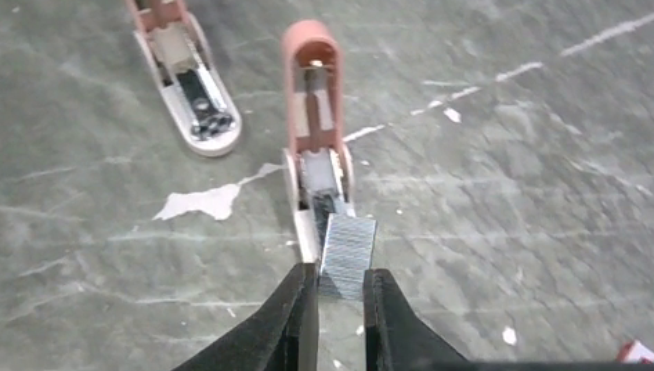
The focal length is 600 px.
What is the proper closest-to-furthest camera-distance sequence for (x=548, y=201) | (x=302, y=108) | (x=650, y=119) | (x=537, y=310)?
(x=302, y=108)
(x=537, y=310)
(x=548, y=201)
(x=650, y=119)

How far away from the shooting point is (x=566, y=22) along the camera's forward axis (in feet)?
1.092

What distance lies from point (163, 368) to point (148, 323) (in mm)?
20

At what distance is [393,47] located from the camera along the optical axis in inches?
12.36

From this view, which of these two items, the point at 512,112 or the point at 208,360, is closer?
the point at 208,360

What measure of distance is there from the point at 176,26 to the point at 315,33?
0.084 meters

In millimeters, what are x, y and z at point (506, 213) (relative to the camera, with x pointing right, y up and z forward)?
(88, -14, 288)

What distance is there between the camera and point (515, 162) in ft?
0.978

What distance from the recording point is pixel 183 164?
0.918ft

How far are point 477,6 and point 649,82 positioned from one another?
0.105 meters

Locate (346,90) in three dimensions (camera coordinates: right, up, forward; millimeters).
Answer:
(10, 47, 302)

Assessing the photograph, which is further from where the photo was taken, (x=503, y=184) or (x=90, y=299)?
(x=503, y=184)

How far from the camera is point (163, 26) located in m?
0.279

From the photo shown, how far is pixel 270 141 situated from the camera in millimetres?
288

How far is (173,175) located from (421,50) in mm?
141

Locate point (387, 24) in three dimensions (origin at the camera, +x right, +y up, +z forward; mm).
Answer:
(33, 85, 319)

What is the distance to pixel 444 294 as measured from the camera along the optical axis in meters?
0.270

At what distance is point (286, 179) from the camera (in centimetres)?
27.7

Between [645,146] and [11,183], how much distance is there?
12.21 inches

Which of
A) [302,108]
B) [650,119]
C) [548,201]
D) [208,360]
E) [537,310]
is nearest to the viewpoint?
[208,360]

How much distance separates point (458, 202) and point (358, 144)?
0.183ft

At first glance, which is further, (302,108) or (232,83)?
(232,83)

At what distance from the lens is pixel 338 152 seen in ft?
0.875
